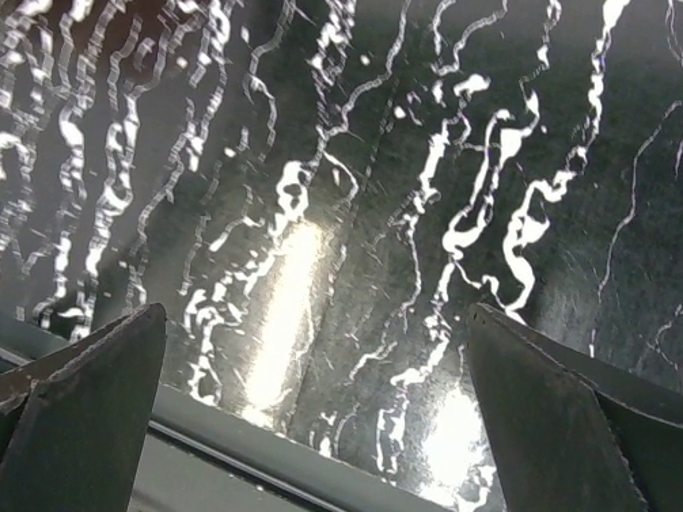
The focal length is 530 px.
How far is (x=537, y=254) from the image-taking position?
14.18 inches

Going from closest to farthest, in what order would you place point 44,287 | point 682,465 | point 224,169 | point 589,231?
1. point 682,465
2. point 589,231
3. point 224,169
4. point 44,287

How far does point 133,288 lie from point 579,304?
34.0 centimetres

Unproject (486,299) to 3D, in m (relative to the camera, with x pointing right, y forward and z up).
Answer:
(0.099, 0.368, -0.030)

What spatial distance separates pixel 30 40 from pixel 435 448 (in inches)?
19.54

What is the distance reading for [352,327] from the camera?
15.37 inches

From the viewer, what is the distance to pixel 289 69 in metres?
0.408

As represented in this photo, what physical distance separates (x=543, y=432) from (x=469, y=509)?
0.305m

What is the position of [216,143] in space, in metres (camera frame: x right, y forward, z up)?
(-0.100, 0.422, 0.090)

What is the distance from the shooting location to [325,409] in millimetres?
394

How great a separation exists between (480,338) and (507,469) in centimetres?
3.2

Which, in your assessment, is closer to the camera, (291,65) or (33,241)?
(291,65)

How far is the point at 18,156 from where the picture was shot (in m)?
0.473

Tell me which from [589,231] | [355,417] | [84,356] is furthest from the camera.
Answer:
[355,417]

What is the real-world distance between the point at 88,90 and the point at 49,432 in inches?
17.55

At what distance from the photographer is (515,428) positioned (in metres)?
0.114

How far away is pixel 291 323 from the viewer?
40.2 centimetres

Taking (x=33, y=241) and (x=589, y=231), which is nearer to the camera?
(x=589, y=231)

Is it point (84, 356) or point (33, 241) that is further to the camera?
point (33, 241)

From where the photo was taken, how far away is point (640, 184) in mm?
346

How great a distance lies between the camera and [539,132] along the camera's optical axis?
0.362m

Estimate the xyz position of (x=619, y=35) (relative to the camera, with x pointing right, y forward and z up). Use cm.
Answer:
(18.2, 35.1, 14.4)

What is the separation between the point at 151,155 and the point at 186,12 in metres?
0.122
